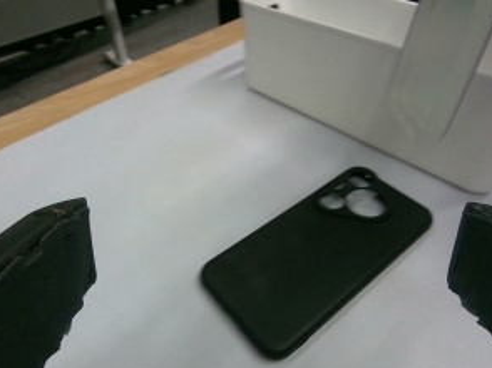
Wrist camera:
Prompt: Suppose the planner mirrors the frame horizontally. Which side, right or left, holds the long white bin seen at (322,44)?
Response: left

Prompt: To centre the long white bin seen at (322,44) in the frame, would a right or left pan of the camera help?
Response: right

